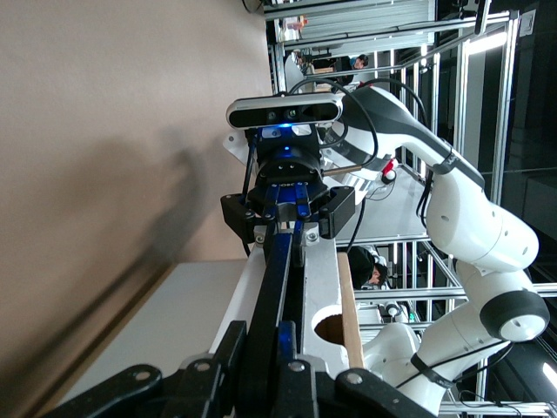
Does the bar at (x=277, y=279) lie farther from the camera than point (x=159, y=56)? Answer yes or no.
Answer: no
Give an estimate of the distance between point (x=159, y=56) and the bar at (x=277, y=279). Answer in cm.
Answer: around 35.4 centimeters
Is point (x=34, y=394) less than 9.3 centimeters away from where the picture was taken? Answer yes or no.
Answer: no
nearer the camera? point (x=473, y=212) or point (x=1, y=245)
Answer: point (x=1, y=245)
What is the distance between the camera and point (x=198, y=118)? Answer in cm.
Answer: around 53.3 centimeters
